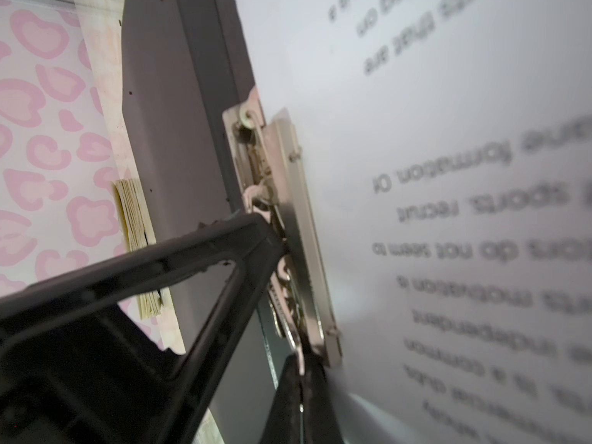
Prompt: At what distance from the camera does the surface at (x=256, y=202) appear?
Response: The depth is 9.4 centimeters.

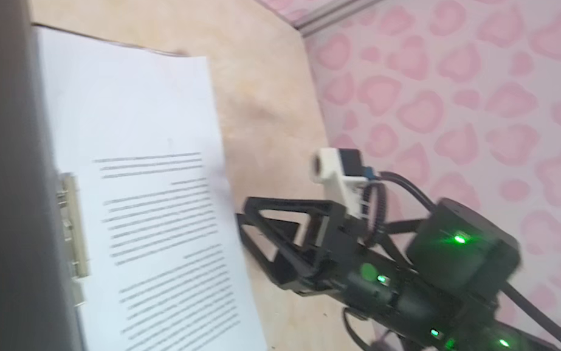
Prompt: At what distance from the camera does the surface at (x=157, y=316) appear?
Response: The depth is 32.9 centimeters.

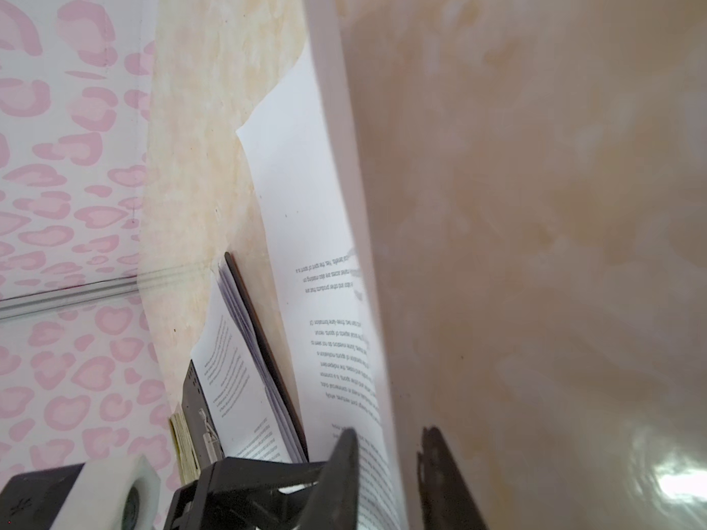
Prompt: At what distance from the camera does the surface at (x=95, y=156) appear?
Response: The depth is 55.1 centimeters.

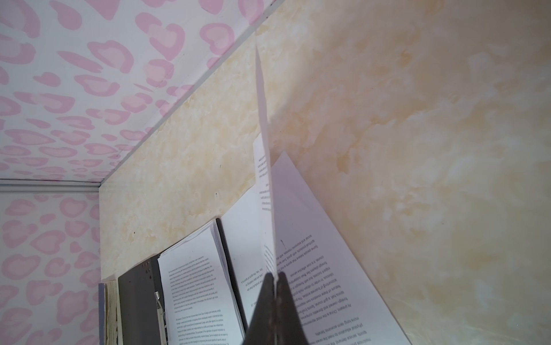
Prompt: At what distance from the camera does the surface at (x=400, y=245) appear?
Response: The depth is 18.5 centimeters.

